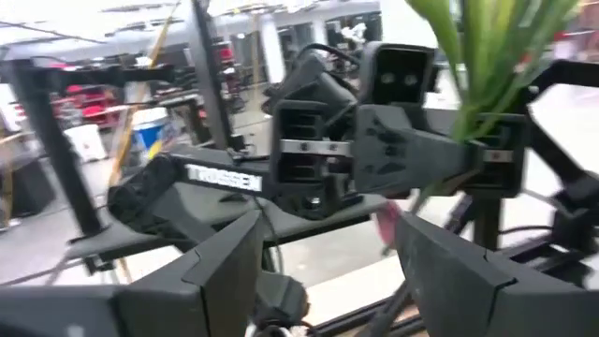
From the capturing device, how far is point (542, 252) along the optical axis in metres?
0.604

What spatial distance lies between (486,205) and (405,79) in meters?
0.333

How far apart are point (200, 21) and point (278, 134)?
516 millimetres

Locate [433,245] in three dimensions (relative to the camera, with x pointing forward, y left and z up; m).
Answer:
(0.079, -0.035, -0.019)

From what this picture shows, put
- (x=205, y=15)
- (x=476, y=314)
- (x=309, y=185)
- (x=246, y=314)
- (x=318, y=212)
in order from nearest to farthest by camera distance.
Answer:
(x=476, y=314) → (x=246, y=314) → (x=309, y=185) → (x=318, y=212) → (x=205, y=15)

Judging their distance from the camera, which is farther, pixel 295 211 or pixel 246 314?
pixel 295 211

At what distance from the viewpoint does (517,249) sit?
60.1cm

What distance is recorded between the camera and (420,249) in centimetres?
8.6

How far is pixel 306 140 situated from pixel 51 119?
2.182ft

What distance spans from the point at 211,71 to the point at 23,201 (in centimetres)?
422.6

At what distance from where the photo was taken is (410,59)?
22.4cm

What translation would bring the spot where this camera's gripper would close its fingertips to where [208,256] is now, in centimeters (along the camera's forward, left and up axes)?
(-3.9, 3.2, -0.1)

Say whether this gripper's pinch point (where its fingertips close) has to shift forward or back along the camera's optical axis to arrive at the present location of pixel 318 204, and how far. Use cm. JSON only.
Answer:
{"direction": "forward", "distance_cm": 20.1}

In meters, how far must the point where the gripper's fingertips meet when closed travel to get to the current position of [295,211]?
0.221

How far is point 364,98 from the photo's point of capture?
0.238 meters

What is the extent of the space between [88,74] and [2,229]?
155.23 inches

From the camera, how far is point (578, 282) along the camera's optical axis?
569 millimetres

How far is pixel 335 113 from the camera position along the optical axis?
283 mm

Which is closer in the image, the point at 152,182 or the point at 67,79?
the point at 152,182

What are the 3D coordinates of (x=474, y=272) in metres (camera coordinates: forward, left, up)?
(0.064, -0.037, -0.022)

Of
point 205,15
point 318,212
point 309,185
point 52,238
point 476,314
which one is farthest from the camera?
point 52,238

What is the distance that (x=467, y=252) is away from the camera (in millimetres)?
73

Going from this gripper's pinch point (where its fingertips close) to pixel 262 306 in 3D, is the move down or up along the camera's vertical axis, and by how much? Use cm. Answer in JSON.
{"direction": "down", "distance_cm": 15.7}

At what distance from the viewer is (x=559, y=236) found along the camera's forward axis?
59.9 centimetres

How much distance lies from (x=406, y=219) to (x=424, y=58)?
170 mm

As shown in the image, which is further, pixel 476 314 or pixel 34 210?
pixel 34 210

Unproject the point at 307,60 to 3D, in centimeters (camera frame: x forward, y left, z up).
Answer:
(28.4, -0.5, 10.4)
